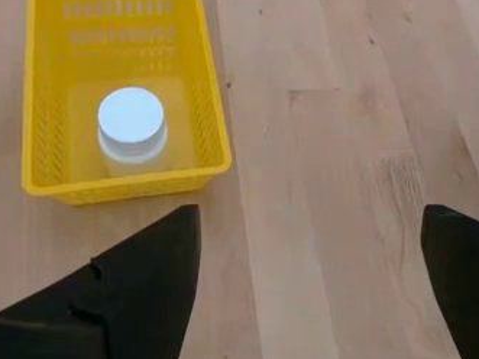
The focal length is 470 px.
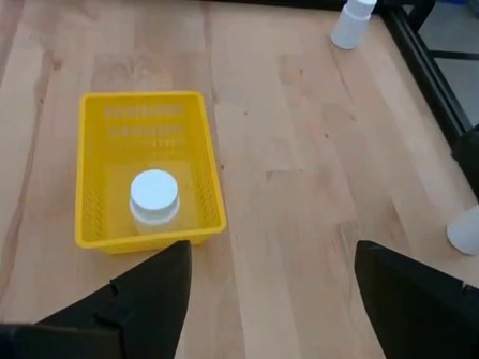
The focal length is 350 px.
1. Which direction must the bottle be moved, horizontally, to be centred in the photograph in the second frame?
Left
